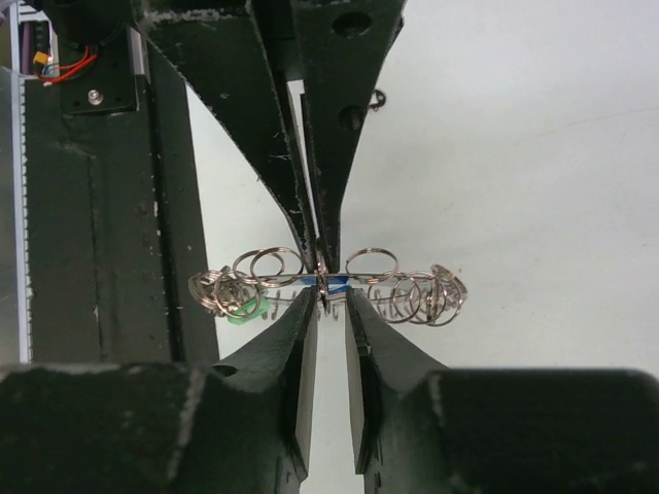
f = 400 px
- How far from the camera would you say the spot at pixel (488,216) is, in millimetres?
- 426 millimetres.
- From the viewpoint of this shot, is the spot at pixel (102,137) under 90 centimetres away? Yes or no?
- yes
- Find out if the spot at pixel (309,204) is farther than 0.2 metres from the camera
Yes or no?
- no
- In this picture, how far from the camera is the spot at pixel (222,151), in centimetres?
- Around 41.4 centimetres.
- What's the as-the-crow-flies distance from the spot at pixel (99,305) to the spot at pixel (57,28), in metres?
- They're about 0.271 metres apart.
